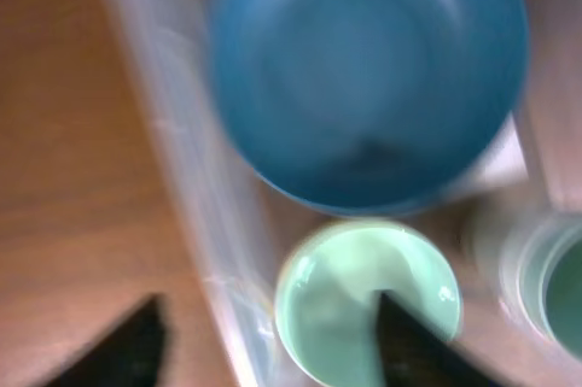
The up/down move of the end effector in its own frame that lines it up with the blue bowl at [371, 45] is 1.1 inches up.
To line the gripper up with the blue bowl at [371, 45], it needs to move 2.9 inches right.
In this image, the depth of the blue bowl at [371, 45] is roughly 11.8 inches.
